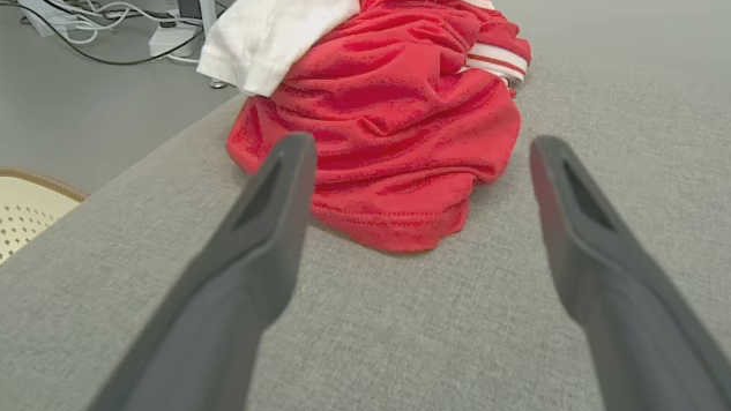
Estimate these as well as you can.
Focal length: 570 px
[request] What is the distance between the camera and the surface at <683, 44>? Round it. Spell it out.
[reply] seventy centimetres
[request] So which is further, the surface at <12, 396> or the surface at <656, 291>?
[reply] the surface at <12, 396>
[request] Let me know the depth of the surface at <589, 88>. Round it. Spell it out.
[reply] forty-two centimetres
